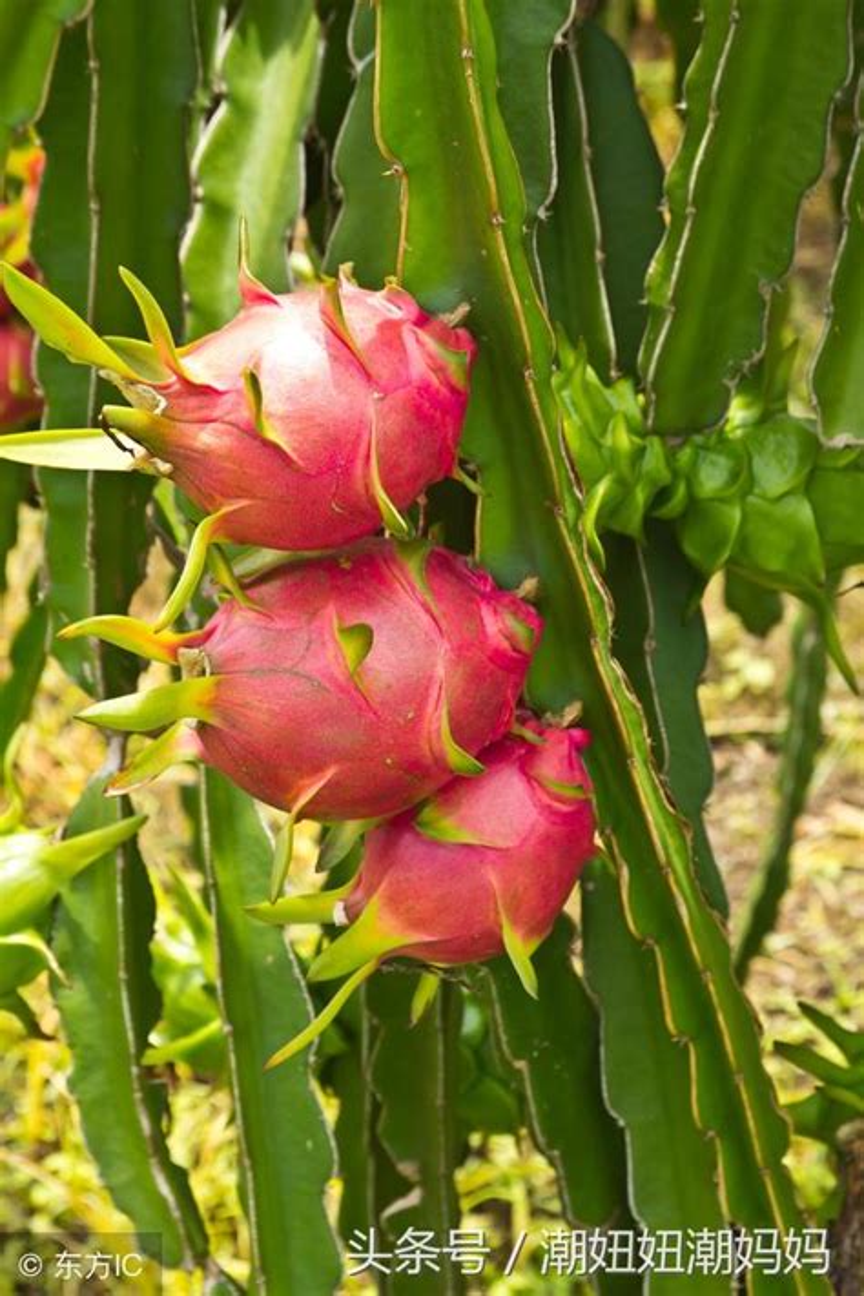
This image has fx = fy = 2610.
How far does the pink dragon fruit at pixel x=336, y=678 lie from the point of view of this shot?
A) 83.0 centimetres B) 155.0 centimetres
A
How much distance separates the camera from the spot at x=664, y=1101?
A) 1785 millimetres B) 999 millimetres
B
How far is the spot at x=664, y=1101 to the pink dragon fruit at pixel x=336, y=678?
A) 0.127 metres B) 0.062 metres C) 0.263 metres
C
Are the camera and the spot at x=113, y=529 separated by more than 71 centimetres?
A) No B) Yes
B
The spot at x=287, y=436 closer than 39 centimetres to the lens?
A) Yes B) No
B
